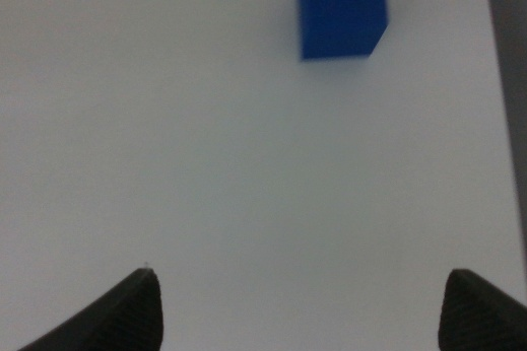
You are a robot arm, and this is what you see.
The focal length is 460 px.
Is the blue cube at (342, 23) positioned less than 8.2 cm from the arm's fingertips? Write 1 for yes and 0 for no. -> 0
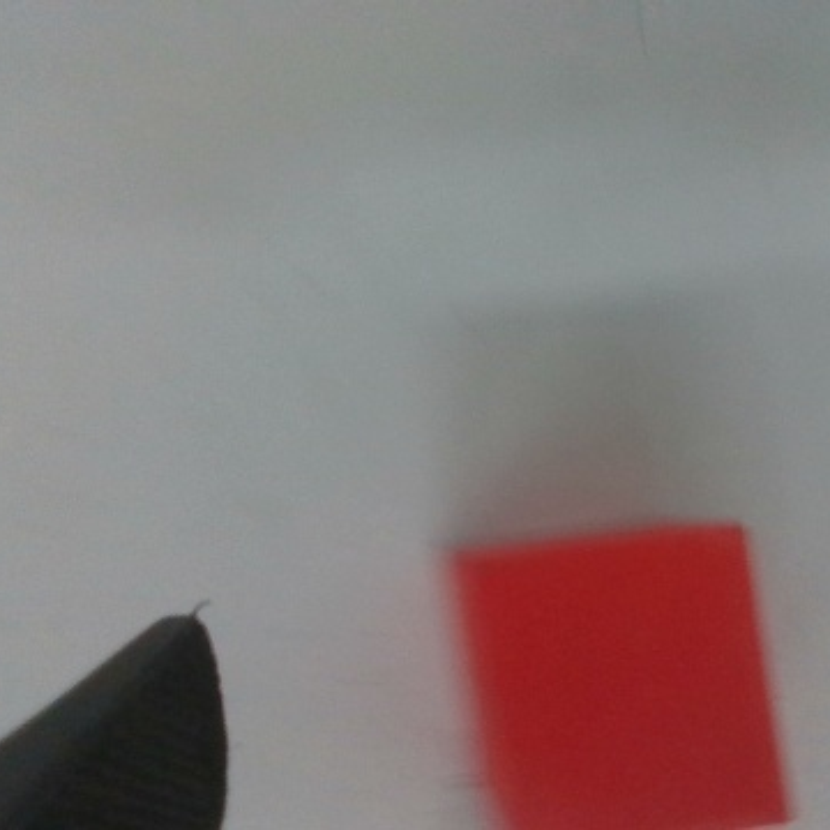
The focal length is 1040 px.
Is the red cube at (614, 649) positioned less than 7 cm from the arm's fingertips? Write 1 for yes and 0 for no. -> 1
